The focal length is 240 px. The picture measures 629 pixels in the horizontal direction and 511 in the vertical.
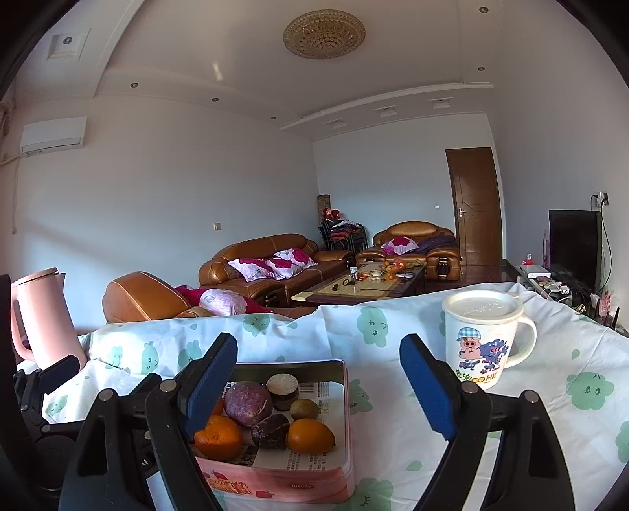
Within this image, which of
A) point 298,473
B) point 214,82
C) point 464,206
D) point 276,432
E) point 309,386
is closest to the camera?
point 298,473

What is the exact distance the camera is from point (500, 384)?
0.20 metres

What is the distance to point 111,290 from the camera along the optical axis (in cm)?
114.5

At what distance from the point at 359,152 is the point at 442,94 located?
2.02 metres

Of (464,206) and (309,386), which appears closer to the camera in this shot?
(309,386)

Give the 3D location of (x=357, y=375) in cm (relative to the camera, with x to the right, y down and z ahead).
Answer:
(5.2, 13.4, 28.8)

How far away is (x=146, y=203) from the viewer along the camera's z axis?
6.549ft

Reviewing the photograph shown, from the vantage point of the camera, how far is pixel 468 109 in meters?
2.92

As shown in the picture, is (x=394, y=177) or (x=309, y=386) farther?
(x=394, y=177)

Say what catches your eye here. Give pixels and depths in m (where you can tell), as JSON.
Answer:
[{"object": "white lidded cartoon mug", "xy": [482, 338], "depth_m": 0.188}, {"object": "pink kettle", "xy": [43, 315]}, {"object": "pink tin tray", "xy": [283, 478]}, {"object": "purple fruit", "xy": [248, 403], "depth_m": 0.198}]

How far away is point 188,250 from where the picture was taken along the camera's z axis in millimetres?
2479

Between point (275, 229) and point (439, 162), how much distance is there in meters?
3.12

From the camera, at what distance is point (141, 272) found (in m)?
1.24

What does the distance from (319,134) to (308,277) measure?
314.5 centimetres

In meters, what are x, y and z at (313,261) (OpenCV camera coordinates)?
(-0.056, -0.141, 3.577)

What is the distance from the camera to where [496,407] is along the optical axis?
0.201 ft

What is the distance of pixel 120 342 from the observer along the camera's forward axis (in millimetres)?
332

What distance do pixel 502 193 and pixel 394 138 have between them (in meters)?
2.24
